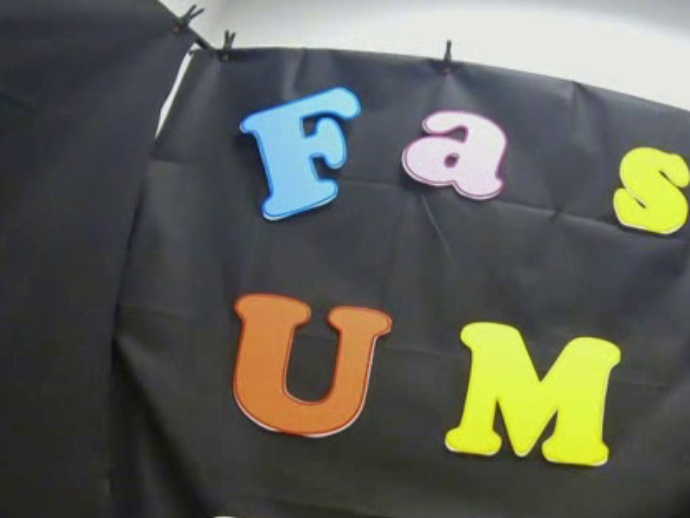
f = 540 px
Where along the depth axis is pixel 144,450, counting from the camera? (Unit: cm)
That's 95.2 cm.
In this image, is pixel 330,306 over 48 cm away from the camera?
Yep.
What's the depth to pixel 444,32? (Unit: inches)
49.5 in from the camera.
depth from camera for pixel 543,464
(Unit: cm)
89.7 cm or so.
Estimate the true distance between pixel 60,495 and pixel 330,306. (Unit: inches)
Estimated: 26.5 in.
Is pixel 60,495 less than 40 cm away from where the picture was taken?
Nope.
